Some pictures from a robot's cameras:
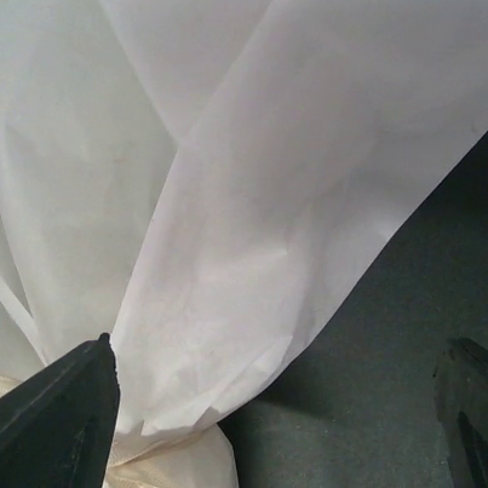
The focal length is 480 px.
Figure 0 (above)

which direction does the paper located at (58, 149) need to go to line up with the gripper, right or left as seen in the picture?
Right
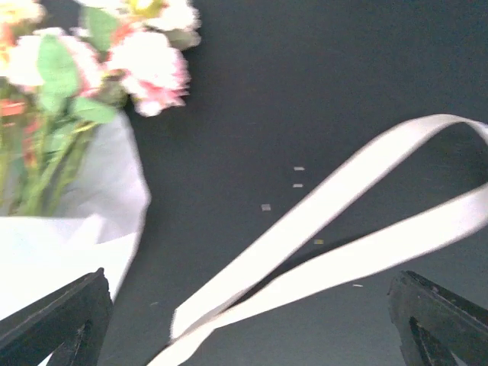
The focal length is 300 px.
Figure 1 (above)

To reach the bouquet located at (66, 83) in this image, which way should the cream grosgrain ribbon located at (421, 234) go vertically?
Up
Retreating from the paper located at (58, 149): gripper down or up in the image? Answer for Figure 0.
Down
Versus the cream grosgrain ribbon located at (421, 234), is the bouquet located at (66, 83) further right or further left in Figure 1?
Left
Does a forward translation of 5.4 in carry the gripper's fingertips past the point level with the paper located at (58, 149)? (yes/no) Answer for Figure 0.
Yes
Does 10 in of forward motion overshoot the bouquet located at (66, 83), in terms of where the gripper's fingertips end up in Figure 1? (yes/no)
Yes
